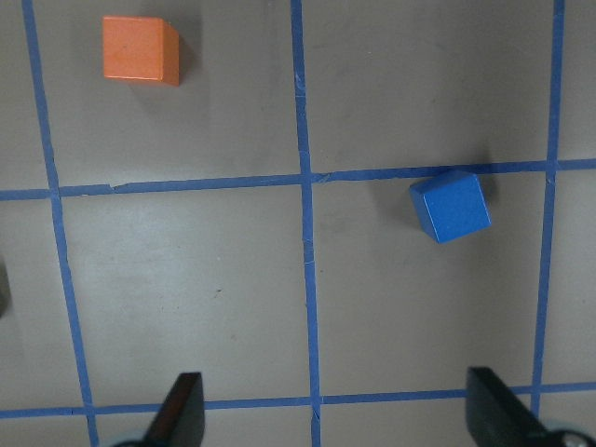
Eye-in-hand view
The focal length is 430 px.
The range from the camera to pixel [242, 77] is 39.4 centimetres.
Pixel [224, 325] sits 44.3 centimetres from the camera.
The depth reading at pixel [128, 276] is 43.2 centimetres.
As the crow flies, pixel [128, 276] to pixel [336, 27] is 30.9 centimetres.
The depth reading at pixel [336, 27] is 38.5 centimetres.
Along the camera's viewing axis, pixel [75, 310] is 43.8 centimetres out.
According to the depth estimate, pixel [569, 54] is 39.0 centimetres from the camera.
